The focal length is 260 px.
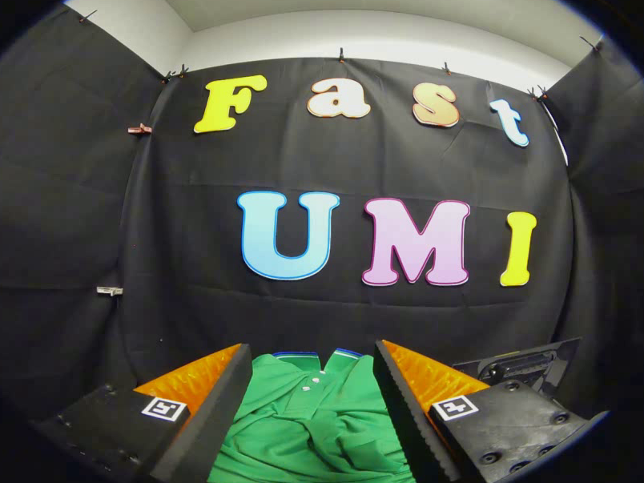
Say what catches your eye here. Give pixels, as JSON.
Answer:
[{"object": "green shirt", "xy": [310, 432]}]

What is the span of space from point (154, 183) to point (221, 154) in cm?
30.3

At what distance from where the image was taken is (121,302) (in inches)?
28.84

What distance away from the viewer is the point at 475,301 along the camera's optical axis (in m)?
0.768

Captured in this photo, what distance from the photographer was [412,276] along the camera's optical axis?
2.599ft

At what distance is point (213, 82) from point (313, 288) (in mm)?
1019

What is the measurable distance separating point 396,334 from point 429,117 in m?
0.899

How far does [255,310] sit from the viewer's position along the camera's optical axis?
2.649 feet

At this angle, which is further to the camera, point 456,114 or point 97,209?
point 456,114

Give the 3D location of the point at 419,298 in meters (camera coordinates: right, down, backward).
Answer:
(0.319, 0.216, -0.787)

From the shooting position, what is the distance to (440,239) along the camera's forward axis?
786 mm

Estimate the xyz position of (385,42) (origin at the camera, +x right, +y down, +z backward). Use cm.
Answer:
(30.5, -104.8, -80.7)

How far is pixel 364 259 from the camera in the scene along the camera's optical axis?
2.634ft

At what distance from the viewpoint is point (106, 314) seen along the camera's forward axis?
0.666m

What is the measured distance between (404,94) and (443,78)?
0.249 meters

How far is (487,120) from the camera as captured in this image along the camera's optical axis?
77.7 centimetres
